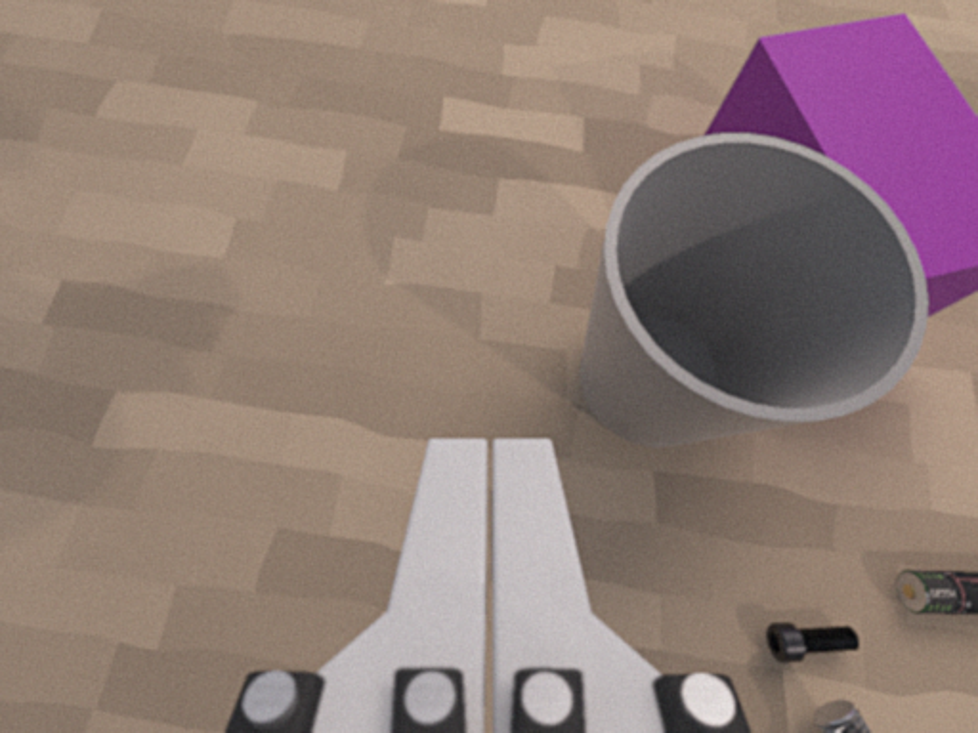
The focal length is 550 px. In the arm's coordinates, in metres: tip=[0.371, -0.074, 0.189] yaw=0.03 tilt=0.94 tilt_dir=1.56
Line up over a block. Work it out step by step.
Block: at (875, 130)
Where the gripper would land, going straight down: (473, 522)
Error right in the picture ≈ 0.129 m
Error up in the picture ≈ 0.120 m
Picture right, in the arm's axes = (cos(yaw), sin(yaw)) = (cos(0.03), sin(0.03)) = (1.000, 0.030)
Picture up, in the arm's axes = (-sin(yaw), cos(yaw)) = (-0.030, 1.000)
Move = error right × picture right + error up × picture up = 0.129 × (1.000, 0.030) + 0.120 × (-0.030, 1.000) = (0.125, 0.124) m
New position = tip + move = (0.371, -0.074) + (0.125, 0.124) = (0.496, 0.050) m
Distance to move = √(0.125² + 0.124²) = 0.176 m
Already lined up (within 0.02 m)? 0.176 ≥ 0.02, so no
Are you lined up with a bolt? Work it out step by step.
Bolt: at (808, 640)
Where the gripper would land, going straight down: (473, 522)
Error right in the picture ≈ 0.113 m
Error up in the picture ≈ -0.038 m
Picture right, in the arm's axes = (cos(yaw), sin(yaw)) = (cos(0.03), sin(0.03)) = (1.000, 0.030)
Picture up, in the arm's axes = (-sin(yaw), cos(yaw)) = (-0.030, 1.000)
Move = error right × picture right + error up × picture up = 0.113 × (1.000, 0.030) + (-0.038) × (-0.030, 1.000) = (0.114, -0.035) m
New position = tip + move = (0.371, -0.074) + (0.114, -0.035) = (0.485, -0.109) m
Distance to move = √(0.114² + (-0.035)²) = 0.119 m
Lined up (within 0.02 m)? 0.119 ≥ 0.02, so no
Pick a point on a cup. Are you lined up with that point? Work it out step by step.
Cup: at (747, 294)
Where the gripper would land, going straight down: (473, 522)
Error right in the picture ≈ 0.095 m
Error up in the picture ≈ 0.076 m
Picture right, in the arm's axes = (cos(yaw), sin(yaw)) = (cos(0.03), sin(0.03)) = (1.000, 0.030)
Picture up, in the arm's axes = (-sin(yaw), cos(yaw)) = (-0.030, 1.000)
Move = error right × picture right + error up × picture up = 0.095 × (1.000, 0.030) + 0.076 × (-0.030, 1.000) = (0.093, 0.079) m
New position = tip + move = (0.371, -0.074) + (0.093, 0.079) = (0.464, 0.005) m
Distance to move = √(0.093² + 0.079²) = 0.122 m
Lined up (within 0.02 m)? 0.122 ≥ 0.02, so no
